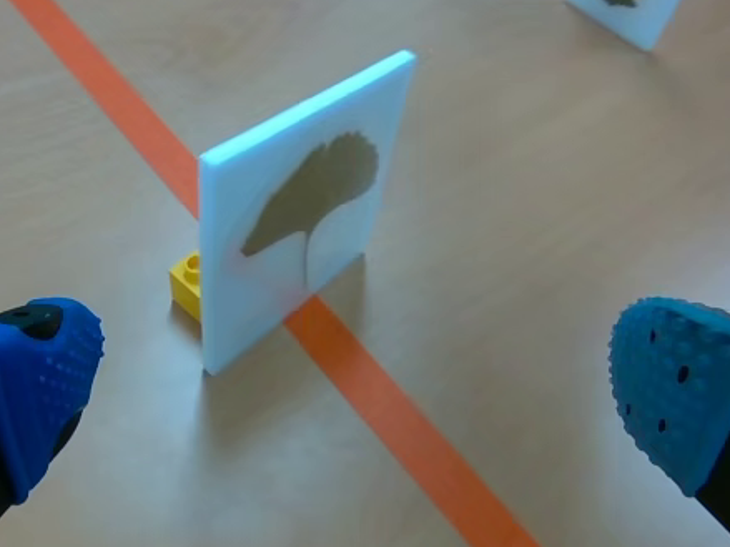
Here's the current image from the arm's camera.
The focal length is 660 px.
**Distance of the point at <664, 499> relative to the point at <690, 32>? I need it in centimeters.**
28.0

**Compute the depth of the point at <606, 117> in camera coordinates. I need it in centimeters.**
34.0

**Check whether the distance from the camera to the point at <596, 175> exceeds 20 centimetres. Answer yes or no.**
Yes

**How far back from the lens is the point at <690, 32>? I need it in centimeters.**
39.2

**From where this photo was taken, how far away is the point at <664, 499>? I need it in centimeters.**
23.3

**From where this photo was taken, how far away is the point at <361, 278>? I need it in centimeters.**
26.2

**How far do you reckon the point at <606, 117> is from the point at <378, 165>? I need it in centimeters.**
16.5

